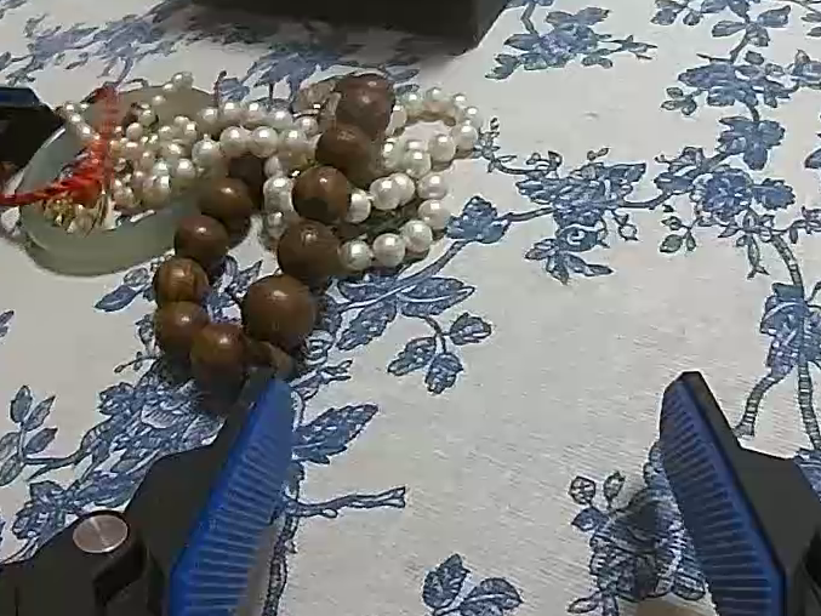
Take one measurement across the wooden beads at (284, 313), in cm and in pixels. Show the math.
Actual size ~ 1.6 cm
Opposite edges: (245, 295), (314, 328)
Size in the image = sqrt((314 - 245)**2 + (328 - 295)**2) = 76 px
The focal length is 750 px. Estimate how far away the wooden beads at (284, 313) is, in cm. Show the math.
Depth = focal length * actual size / size in the image = 750 * 1.6 / 76 = 15.8 cm
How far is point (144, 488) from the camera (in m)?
0.082
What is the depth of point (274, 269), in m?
0.178
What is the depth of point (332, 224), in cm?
16.6
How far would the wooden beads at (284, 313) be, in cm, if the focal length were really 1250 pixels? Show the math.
Depth = focal length * actual size / size in the image = 1250 * 1.6 / 76 = 26.3 cm
